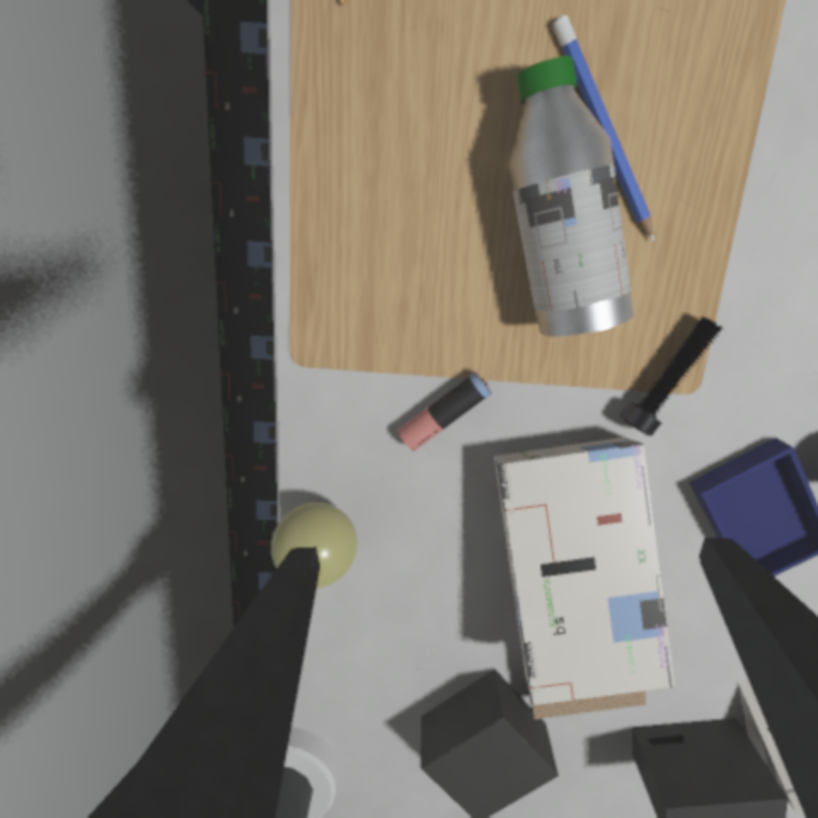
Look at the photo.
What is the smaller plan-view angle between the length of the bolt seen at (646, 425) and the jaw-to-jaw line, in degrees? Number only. 57
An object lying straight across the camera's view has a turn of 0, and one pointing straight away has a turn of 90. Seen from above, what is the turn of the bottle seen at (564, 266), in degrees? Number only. 76
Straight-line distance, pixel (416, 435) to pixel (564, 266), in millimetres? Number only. 140
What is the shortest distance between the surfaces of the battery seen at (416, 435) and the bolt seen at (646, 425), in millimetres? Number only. 87
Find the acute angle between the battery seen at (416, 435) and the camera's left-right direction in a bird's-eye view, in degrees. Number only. 39
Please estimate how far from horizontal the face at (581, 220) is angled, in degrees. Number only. 0
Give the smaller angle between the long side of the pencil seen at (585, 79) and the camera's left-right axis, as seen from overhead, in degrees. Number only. 60
